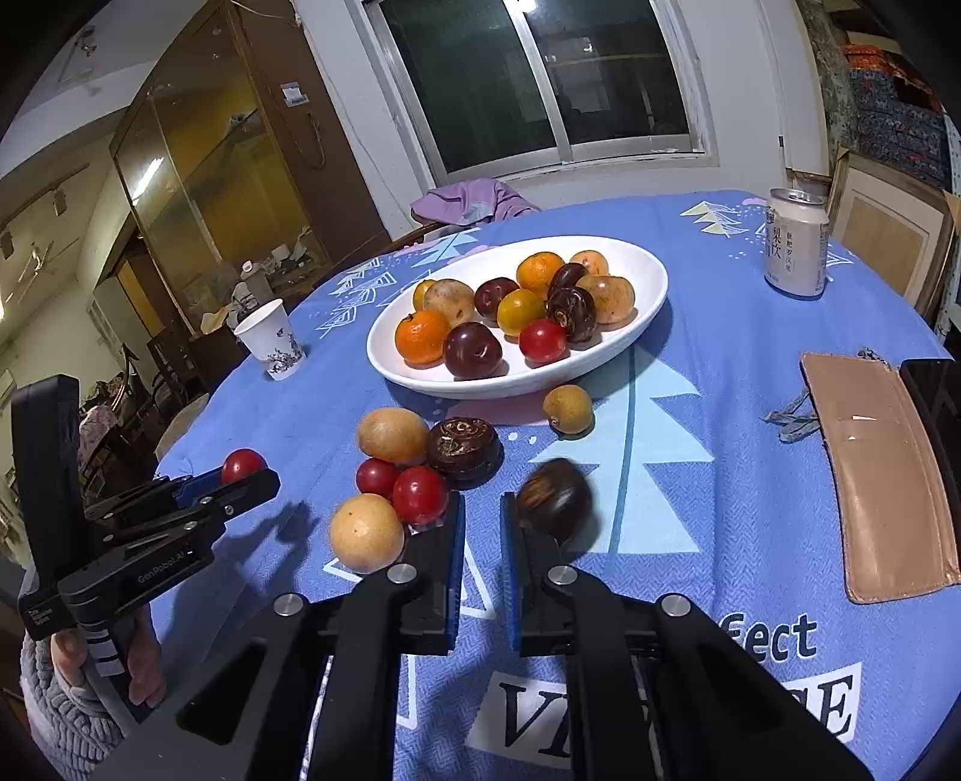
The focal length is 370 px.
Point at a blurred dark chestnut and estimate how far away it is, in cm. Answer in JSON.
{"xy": [556, 499], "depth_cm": 13.3}
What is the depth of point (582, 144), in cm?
112.2
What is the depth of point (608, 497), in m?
0.173
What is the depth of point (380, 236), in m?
1.405
